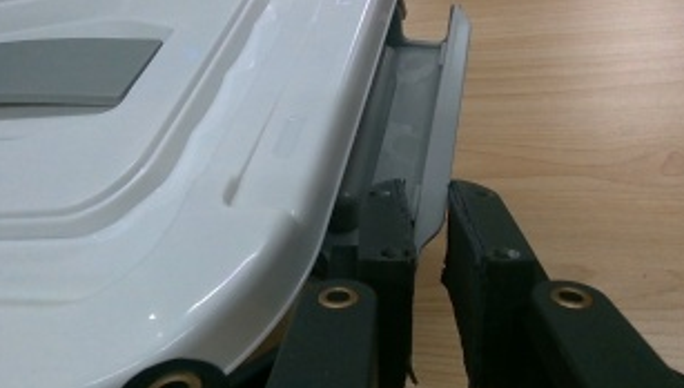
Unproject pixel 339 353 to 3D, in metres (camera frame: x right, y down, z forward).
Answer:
(0.000, 0.020, 0.061)

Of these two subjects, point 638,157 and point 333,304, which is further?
point 638,157

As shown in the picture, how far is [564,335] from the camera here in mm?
61

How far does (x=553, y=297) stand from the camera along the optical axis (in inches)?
2.75

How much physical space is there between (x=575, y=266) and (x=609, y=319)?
0.474 ft

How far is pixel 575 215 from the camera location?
0.683 ft

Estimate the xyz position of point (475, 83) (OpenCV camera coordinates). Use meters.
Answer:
(0.080, -0.066, 0.282)

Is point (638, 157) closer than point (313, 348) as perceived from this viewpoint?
No

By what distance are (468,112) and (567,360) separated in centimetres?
22.7

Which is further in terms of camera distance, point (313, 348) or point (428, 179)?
point (428, 179)

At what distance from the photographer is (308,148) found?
0.099m

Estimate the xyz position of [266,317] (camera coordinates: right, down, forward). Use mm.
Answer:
(-13, 22, 87)

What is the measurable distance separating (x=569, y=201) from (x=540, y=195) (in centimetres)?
1.3

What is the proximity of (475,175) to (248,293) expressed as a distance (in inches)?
7.04

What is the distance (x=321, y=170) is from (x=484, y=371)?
4.7 cm

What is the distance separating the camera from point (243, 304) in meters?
0.085

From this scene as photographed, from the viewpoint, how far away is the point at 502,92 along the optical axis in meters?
0.270

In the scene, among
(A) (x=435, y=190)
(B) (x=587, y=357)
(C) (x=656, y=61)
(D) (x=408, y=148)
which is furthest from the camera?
(C) (x=656, y=61)

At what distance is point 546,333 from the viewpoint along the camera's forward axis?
64 millimetres

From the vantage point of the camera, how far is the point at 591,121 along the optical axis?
237 mm

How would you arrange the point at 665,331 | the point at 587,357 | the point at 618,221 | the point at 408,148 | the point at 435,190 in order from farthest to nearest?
1. the point at 618,221
2. the point at 665,331
3. the point at 408,148
4. the point at 435,190
5. the point at 587,357

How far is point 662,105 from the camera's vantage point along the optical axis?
22.8cm

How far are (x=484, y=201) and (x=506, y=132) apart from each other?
0.172m
